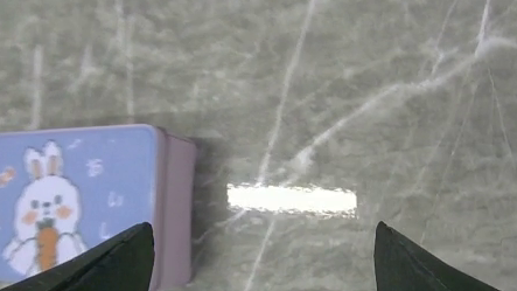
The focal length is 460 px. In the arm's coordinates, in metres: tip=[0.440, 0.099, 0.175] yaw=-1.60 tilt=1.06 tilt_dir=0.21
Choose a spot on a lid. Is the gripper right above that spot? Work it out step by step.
Lid: pixel (49, 193)
Spot straight below the gripper: (369, 240)
Offset right in the picture ≈ -0.226 m
Offset up in the picture ≈ 0.032 m
Picture right, in the arm's axes = (cos(yaw), sin(yaw)) = (cos(-1.60), sin(-1.60)) = (-0.029, -1.000)
Picture up, in the arm's axes = (-sin(yaw), cos(yaw)) = (1.000, -0.029)
Move = offset right · picture right + offset up · picture up = -0.226 · (-0.029, -1.000) + 0.032 · (1.000, -0.029) = (0.039, 0.225) m
Goal = tip + move = (0.440, 0.099) + (0.039, 0.225) = (0.479, 0.324) m
Length of the move = √(0.039² + 0.225²) = 0.228 m
Lined up (within 0.02 m)? 0.228 ≥ 0.02, so no
